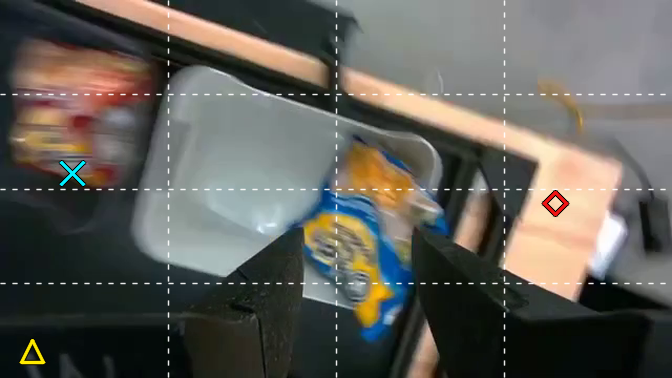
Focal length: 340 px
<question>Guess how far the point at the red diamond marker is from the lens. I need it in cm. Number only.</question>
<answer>35.1</answer>
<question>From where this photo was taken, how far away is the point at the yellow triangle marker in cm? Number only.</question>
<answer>3.5</answer>
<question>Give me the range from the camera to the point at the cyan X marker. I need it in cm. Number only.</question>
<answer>25.6</answer>
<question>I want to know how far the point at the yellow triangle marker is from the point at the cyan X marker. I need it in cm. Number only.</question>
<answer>27.9</answer>
